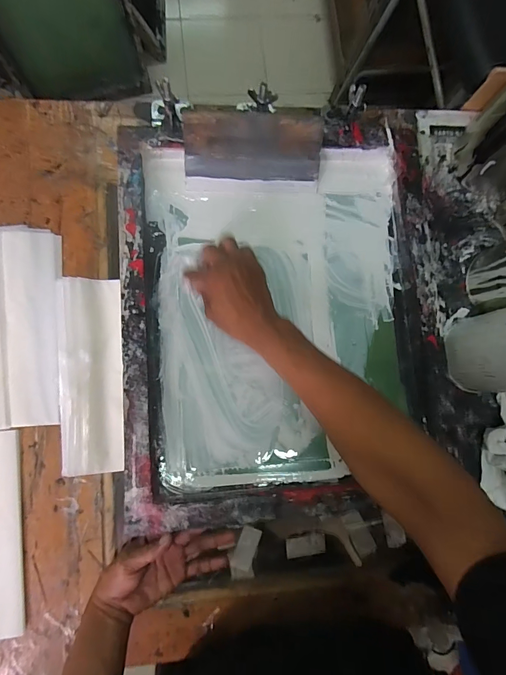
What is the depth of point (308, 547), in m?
0.502
